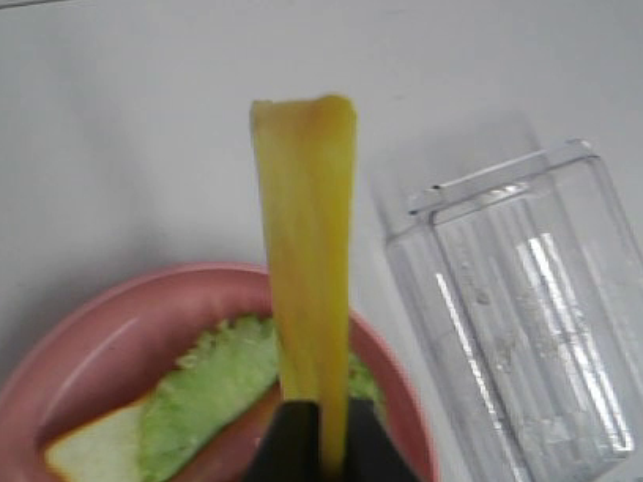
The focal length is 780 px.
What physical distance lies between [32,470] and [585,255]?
346mm

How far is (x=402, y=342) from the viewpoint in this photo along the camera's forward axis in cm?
41.6

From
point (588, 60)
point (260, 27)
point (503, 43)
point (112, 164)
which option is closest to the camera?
point (112, 164)

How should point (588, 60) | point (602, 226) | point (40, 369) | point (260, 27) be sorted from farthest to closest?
1. point (588, 60)
2. point (602, 226)
3. point (260, 27)
4. point (40, 369)

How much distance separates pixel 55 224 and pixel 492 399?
0.723ft

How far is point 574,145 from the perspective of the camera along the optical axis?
450 millimetres

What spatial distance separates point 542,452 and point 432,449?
103 mm

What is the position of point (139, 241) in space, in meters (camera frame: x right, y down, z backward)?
(-0.085, 0.000, -0.362)

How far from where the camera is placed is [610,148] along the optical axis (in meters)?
0.530

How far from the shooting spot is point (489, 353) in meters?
0.441

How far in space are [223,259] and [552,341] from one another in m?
0.211

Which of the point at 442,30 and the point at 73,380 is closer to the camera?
the point at 73,380

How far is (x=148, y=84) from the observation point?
383 mm

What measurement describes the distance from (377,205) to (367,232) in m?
0.018

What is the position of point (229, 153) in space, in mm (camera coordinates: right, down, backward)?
(-47, -44, -395)

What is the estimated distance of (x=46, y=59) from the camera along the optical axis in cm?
36.3

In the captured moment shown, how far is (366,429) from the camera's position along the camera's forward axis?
10.4cm

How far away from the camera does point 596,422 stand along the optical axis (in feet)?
1.530

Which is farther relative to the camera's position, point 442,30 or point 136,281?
point 442,30

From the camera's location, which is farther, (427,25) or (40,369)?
(427,25)

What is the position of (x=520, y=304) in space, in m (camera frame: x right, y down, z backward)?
(0.118, 0.038, -0.460)

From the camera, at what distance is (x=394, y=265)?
0.425m

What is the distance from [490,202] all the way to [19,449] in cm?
29.2
